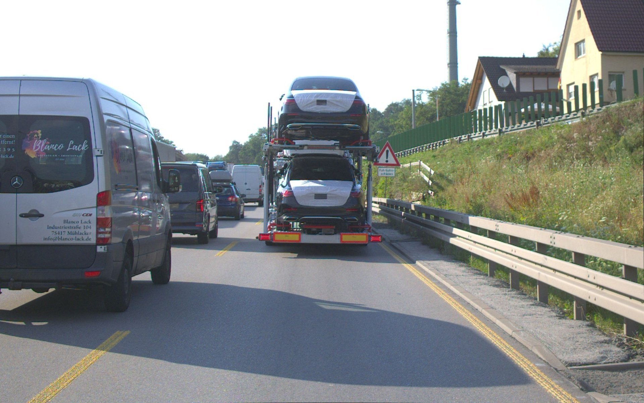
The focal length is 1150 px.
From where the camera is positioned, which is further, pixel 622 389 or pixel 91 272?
pixel 91 272

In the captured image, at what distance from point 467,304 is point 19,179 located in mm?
5893

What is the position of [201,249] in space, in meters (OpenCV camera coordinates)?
(-2.67, 1.16, 25.94)

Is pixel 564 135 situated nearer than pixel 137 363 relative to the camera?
No

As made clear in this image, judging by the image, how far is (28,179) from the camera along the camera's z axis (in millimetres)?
11628

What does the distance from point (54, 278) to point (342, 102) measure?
475 inches

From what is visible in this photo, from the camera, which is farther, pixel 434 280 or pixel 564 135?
pixel 564 135

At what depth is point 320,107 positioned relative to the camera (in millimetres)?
22910

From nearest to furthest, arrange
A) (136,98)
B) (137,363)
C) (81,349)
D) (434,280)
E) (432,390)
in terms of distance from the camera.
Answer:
(432,390) → (137,363) → (81,349) → (136,98) → (434,280)

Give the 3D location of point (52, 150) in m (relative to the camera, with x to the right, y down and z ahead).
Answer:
(-2.71, -0.47, 11.62)

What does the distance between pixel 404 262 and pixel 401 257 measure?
136cm

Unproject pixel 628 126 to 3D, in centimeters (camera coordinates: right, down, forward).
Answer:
(1114, -253, 4146)

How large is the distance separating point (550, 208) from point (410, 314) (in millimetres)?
17059

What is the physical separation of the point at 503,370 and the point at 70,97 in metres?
5.28

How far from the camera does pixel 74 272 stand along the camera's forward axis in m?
11.7

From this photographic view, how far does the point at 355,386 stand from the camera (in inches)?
346

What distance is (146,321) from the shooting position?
12.5 metres

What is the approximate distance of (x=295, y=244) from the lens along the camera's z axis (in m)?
23.1

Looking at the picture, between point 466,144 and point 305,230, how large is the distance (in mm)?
40559

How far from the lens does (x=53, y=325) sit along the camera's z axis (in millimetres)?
12150

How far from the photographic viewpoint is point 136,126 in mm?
14042

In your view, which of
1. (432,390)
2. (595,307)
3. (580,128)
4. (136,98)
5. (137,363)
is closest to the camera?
(432,390)

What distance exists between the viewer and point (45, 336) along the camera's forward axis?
37.0 feet
